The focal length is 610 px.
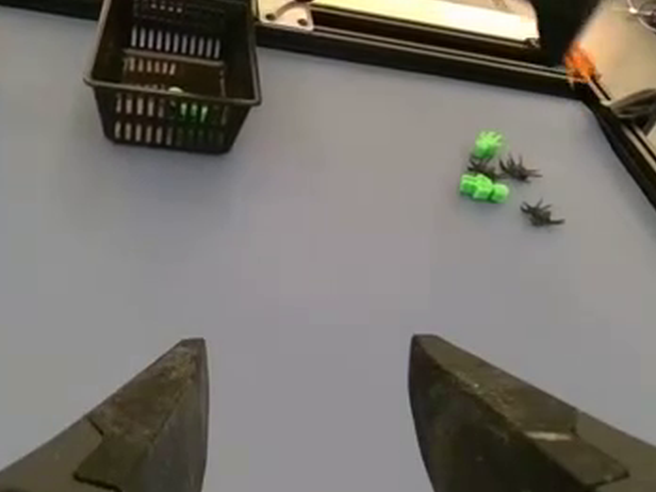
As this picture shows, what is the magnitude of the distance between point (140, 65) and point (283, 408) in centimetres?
32.4

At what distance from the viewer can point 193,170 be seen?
412 mm

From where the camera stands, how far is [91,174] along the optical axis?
38.3 cm

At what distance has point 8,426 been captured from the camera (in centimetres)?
25.1

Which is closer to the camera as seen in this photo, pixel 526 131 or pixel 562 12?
pixel 562 12

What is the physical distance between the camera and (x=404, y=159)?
1.613ft

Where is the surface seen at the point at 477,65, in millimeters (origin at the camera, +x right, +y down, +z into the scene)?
(139, -171, 611)

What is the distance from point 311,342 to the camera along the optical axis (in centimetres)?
33.4

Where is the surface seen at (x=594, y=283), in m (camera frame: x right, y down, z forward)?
(0.179, 0.026, 0.442)

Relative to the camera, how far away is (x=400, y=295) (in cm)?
38.0

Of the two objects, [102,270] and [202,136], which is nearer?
[102,270]

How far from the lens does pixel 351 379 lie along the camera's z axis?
0.324 meters

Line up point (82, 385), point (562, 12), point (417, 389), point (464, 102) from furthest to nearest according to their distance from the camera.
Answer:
point (464, 102) > point (562, 12) > point (82, 385) > point (417, 389)

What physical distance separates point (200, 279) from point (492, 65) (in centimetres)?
40.3

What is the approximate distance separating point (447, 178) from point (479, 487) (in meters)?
0.420

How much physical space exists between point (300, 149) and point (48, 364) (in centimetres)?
25.3

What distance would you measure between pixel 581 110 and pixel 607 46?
2989 millimetres

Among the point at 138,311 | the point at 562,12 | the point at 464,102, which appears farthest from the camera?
the point at 464,102

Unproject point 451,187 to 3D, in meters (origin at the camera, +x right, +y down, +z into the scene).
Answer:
(0.091, -0.044, 0.480)

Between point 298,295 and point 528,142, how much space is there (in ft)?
0.995

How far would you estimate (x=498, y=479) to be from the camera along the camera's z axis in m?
0.077

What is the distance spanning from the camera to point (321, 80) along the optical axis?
54.9 centimetres

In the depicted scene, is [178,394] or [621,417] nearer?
[178,394]
